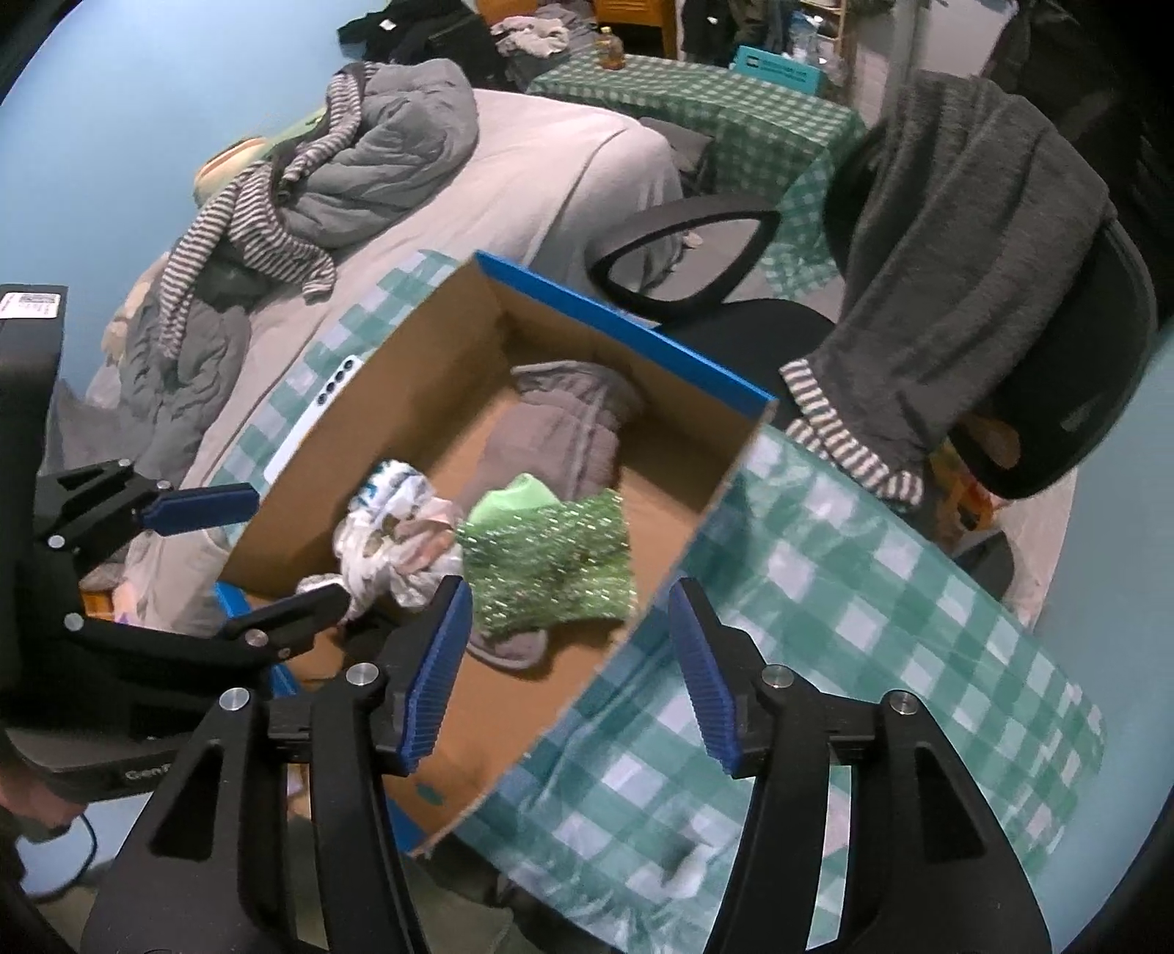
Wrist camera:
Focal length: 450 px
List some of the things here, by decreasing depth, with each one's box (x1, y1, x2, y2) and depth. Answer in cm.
bed: [115, 90, 680, 636]; 84.1 cm
gray blanket: [161, 60, 478, 356]; 72.6 cm
striped cloth: [158, 63, 379, 362]; 70.9 cm
white power strip: [263, 355, 363, 486]; 41.7 cm
cardboard box: [222, 253, 773, 841]; 34.0 cm
gray folded cloth: [456, 361, 643, 670]; 29.1 cm
crumpled white cloth: [296, 461, 462, 622]; 28.8 cm
green glittery cloth: [457, 489, 635, 636]; 25.5 cm

